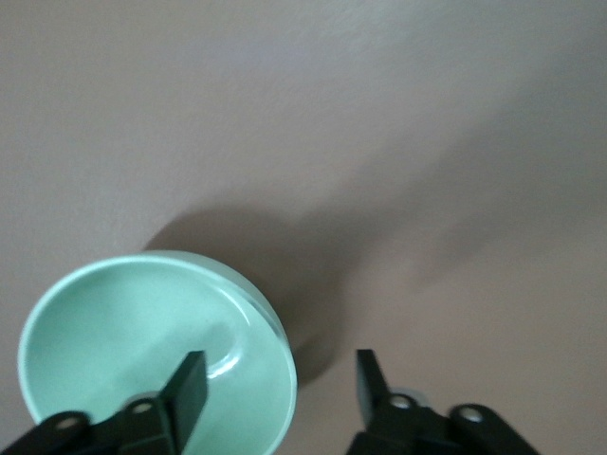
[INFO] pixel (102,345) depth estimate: 20.0 centimetres
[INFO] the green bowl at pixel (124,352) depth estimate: 20.9 centimetres
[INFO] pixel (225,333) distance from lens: 22.0 centimetres
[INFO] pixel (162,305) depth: 21.4 centimetres
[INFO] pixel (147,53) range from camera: 19.4 centimetres
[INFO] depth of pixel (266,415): 19.6 centimetres
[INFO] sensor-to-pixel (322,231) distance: 21.6 centimetres
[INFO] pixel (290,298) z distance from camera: 22.5 centimetres
